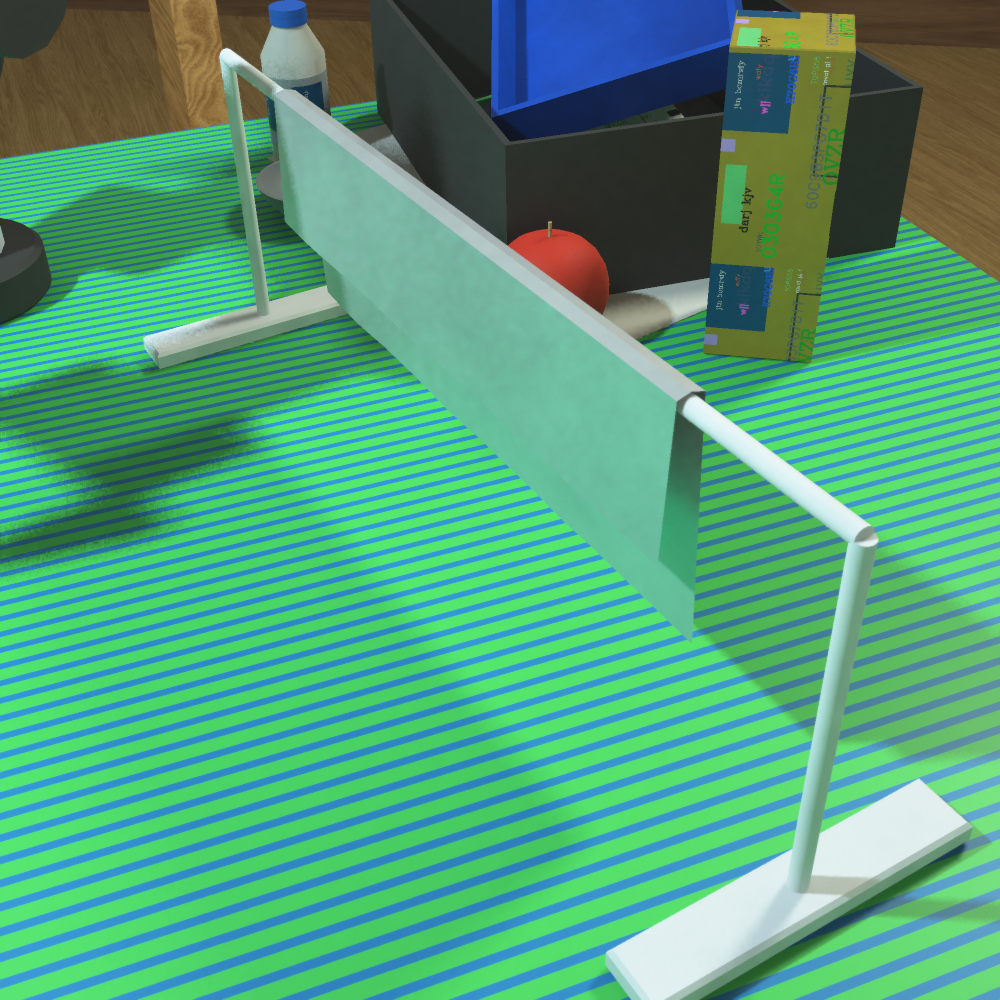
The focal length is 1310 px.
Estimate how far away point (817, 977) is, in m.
0.489
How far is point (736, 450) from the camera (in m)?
0.441
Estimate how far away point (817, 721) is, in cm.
45.2
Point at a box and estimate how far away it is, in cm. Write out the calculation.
Pixel: (777, 180)
Edges: (765, 358), (795, 12)
Apparent span = √((795 - 765)² + (358 - 12)²) = 347 px
True span ≈ 20.8 cm
Distance = focal length × true span / apparent span = 1310 × 20.8 / 347 = 78.5 cm
